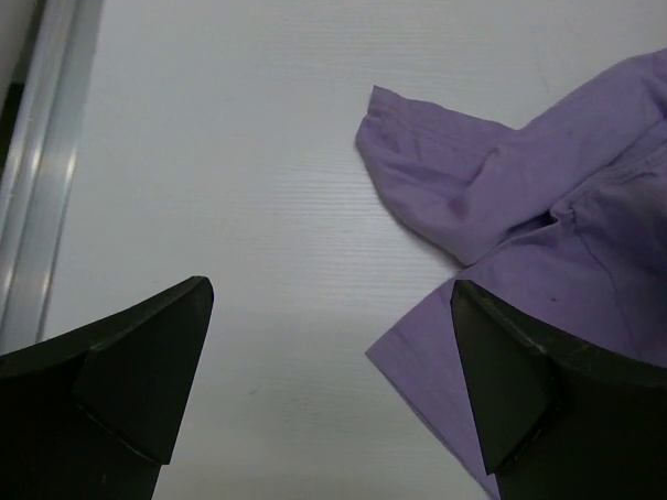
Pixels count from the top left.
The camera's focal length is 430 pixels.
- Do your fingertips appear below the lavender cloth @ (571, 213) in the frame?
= yes
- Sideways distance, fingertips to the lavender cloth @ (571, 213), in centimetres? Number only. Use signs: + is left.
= -17.0
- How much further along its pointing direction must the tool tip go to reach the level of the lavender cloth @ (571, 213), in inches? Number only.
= 5.2
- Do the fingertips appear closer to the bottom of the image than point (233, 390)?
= no
